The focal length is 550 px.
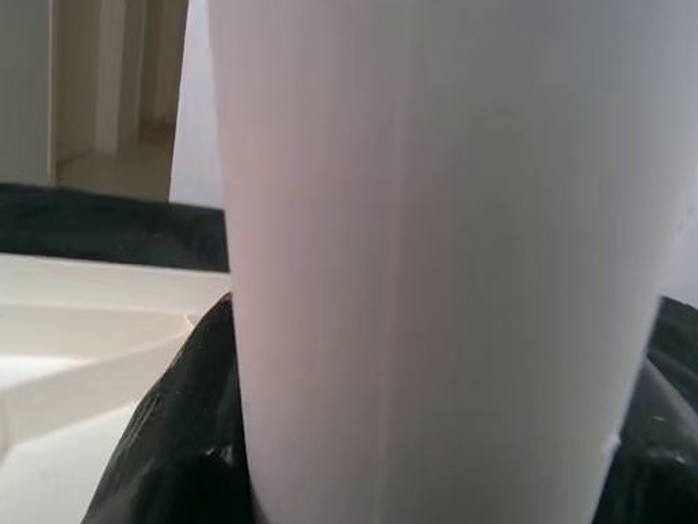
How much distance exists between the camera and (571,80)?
4.7 centimetres

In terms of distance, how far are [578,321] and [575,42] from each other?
28 mm

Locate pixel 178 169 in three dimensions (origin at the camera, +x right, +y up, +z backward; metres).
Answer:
(-0.135, 0.073, -0.427)

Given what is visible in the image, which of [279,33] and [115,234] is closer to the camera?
[279,33]

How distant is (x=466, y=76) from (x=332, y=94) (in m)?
0.012

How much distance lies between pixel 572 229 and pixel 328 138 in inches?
0.99

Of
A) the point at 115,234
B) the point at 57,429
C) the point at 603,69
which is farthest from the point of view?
the point at 115,234

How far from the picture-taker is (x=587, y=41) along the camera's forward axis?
4.6 centimetres

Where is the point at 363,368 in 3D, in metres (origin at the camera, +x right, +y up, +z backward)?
(0.002, -0.011, -0.059)

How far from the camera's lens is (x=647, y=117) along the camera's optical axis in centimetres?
5.0

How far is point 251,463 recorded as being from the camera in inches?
2.44

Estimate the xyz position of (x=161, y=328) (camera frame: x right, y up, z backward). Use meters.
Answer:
(-0.106, -0.038, -0.310)

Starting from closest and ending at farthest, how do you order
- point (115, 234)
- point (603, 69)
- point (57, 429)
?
point (603, 69) → point (57, 429) → point (115, 234)

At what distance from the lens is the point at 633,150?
5.1cm

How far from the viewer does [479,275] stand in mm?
54

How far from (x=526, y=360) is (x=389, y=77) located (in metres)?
0.033

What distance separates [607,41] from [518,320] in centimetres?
2.7

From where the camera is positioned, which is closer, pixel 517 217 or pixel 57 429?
pixel 517 217

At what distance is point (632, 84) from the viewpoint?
0.048m

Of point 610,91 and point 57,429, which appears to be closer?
point 610,91

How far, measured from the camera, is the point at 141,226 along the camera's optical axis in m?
0.440

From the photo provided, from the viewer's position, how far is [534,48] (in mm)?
46

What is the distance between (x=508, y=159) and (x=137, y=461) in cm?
4.9
